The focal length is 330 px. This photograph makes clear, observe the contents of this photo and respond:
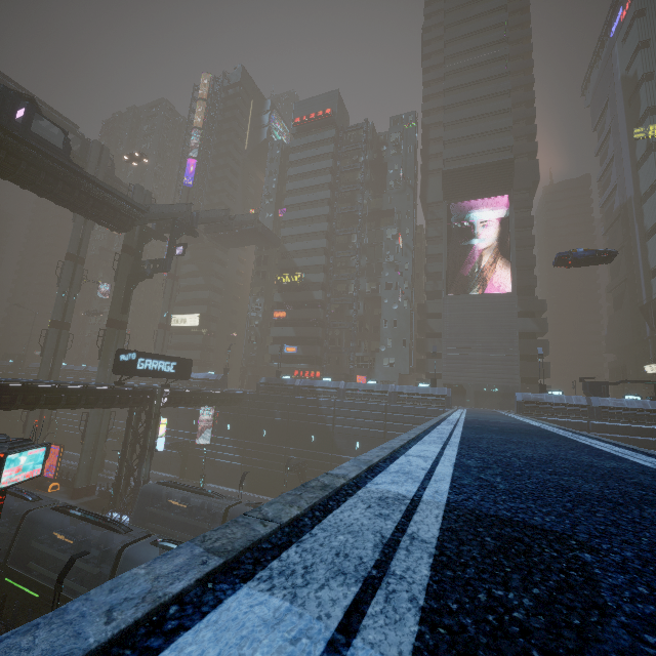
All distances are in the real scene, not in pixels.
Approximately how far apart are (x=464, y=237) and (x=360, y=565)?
239ft

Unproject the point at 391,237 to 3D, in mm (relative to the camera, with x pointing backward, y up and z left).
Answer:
(-53406, 14770, -10264)

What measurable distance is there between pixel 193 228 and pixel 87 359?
199ft

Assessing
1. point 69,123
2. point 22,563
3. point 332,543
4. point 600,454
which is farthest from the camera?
point 69,123

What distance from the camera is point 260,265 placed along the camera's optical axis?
6078 centimetres

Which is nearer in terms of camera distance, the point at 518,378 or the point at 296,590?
the point at 296,590

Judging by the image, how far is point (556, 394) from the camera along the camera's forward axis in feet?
104

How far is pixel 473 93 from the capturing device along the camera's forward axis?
157ft

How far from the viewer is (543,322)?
144 ft

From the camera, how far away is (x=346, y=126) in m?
59.0

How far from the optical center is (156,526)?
76.6 feet

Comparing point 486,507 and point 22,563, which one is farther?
point 22,563

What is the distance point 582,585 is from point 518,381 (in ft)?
151

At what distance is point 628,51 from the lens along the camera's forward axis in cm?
5450

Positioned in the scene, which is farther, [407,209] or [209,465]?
[407,209]

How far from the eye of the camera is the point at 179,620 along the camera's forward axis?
3.77 ft

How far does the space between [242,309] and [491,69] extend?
60.7m

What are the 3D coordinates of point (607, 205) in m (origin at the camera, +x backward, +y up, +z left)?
(-64.81, 24.20, -55.19)

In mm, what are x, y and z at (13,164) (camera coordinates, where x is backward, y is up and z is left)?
(-25859, 12889, 24768)

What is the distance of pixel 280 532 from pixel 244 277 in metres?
76.8

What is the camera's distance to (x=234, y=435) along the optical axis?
42781 millimetres

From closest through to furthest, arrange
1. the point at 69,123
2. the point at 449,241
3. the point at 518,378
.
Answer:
the point at 518,378 < the point at 69,123 < the point at 449,241

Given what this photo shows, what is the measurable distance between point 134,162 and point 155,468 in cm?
4942
